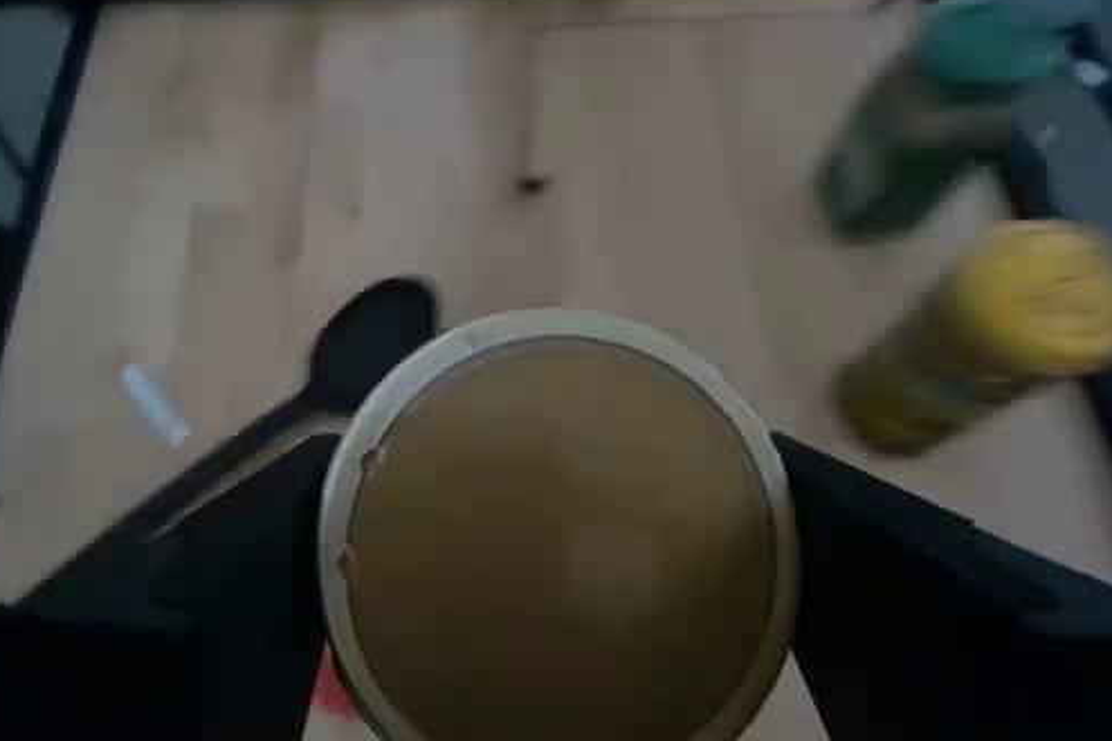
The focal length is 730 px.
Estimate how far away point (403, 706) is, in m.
0.085
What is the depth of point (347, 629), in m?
0.086
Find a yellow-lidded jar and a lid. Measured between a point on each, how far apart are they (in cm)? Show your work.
Yellow-lidded jar: pixel (1034, 315), depth ≈ 21.7 cm
Lid: pixel (558, 551), depth ≈ 9.0 cm
Difference in the image plane ≈ 16.0 cm
Depth difference = 21.7 - 9.0 = 12.7 cm
Total distance = sqrt(difference in the image plane^2 + depth difference^2) = sqrt(16.0^2 + 12.7^2) = 20.4 cm
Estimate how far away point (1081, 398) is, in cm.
47.0
